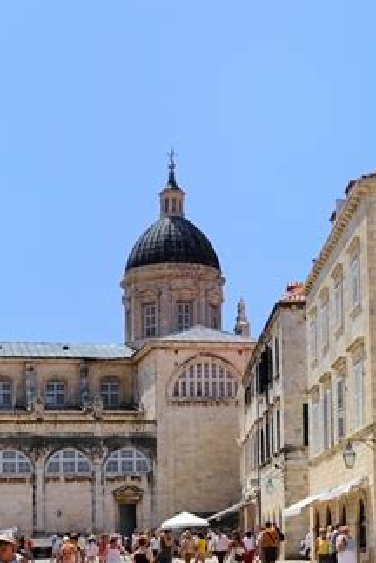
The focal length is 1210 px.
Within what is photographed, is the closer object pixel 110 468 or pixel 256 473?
pixel 256 473

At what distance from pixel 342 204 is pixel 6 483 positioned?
45.6m

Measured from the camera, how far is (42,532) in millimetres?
75318

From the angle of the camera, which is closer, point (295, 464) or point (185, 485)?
point (295, 464)

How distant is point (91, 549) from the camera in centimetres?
5237

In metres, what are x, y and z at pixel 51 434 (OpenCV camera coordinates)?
(-8.73, 9.79, 77.21)

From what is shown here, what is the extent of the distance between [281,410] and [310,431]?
226 inches

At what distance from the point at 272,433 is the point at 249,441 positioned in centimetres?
1215

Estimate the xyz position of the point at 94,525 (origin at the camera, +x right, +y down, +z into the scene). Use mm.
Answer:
(-5880, 15378, 75893)

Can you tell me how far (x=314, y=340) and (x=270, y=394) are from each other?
1112cm

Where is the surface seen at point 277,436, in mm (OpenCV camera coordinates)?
(3893, 6730, 52286)

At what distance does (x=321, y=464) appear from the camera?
41.7 m

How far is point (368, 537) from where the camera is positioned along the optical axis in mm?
32281

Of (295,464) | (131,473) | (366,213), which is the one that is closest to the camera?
(366,213)

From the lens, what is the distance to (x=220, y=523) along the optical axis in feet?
248

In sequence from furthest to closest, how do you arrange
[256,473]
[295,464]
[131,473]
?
[131,473], [256,473], [295,464]

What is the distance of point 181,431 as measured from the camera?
259 ft

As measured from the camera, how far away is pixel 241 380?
7727cm

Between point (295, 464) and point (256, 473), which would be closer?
point (295, 464)

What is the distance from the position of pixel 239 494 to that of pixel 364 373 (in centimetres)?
4763

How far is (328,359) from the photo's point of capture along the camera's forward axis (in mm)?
39796

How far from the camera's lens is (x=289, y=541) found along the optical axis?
165ft

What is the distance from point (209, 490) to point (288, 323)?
31.5 m
